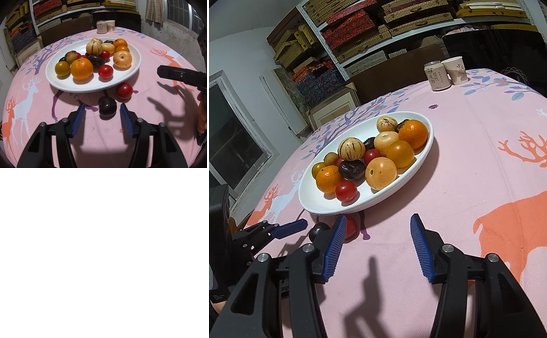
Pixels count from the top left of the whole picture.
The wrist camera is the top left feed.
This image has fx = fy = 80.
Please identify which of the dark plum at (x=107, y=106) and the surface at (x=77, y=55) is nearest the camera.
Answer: the dark plum at (x=107, y=106)
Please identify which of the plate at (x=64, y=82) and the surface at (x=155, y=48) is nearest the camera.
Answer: the plate at (x=64, y=82)
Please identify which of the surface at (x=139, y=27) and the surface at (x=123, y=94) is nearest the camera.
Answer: the surface at (x=123, y=94)
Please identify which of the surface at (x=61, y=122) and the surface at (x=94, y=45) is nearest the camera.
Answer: the surface at (x=61, y=122)
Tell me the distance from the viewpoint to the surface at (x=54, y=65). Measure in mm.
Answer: 197 millimeters
